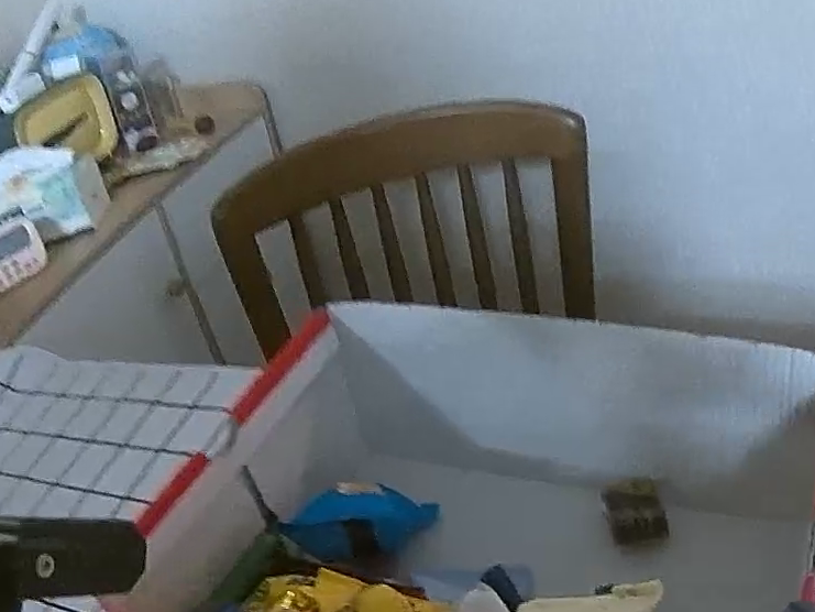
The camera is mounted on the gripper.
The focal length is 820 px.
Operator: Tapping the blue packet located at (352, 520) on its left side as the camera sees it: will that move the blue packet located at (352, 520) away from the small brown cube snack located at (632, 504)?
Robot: no
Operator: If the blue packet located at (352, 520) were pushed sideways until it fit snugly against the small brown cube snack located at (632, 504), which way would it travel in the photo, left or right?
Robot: right
